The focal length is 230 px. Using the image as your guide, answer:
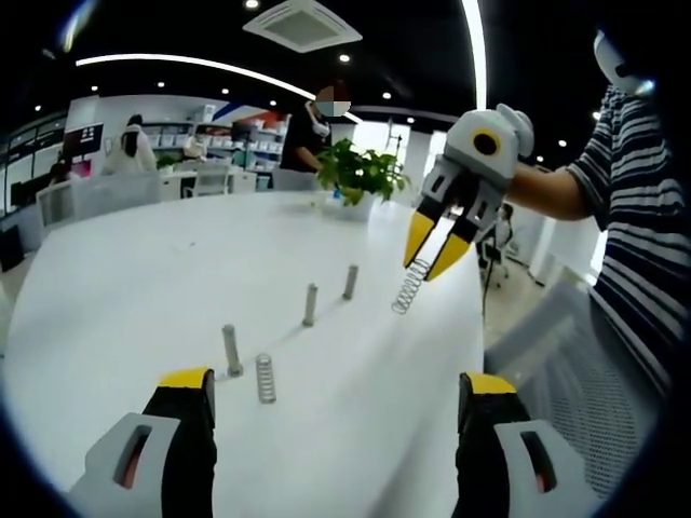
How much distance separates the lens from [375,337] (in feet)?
0.94

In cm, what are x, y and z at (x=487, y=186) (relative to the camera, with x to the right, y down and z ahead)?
(14.7, -8.2, 18.5)

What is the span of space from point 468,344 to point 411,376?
5.03 inches

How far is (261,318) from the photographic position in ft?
0.92

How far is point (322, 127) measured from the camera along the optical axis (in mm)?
1240

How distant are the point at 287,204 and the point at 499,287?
331.2 cm

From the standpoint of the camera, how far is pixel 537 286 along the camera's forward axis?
3341 millimetres

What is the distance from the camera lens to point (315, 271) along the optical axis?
43.3 cm

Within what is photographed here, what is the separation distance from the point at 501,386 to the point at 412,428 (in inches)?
5.16

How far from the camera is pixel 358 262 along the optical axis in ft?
1.68

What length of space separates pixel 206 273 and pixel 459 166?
401mm

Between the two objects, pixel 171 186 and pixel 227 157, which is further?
pixel 227 157

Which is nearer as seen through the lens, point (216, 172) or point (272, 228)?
point (272, 228)

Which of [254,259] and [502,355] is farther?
[254,259]

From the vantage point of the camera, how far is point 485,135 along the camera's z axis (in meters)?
0.14

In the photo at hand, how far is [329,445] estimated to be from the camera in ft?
0.48

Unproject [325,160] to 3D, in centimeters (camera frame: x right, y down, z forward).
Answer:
(-6.7, -45.1, 88.3)
